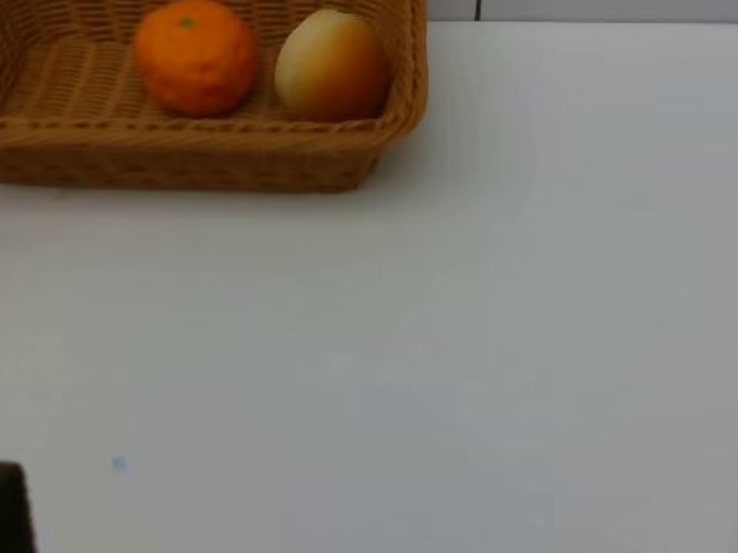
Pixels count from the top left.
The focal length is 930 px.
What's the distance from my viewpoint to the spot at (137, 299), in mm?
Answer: ~500 millimetres
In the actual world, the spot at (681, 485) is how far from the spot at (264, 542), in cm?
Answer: ~18.8 centimetres
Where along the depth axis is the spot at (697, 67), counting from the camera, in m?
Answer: ~0.648 metres
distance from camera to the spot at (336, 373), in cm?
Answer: ~46.7 centimetres
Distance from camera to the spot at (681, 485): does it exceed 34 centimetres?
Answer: yep
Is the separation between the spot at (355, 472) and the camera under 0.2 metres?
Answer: nope
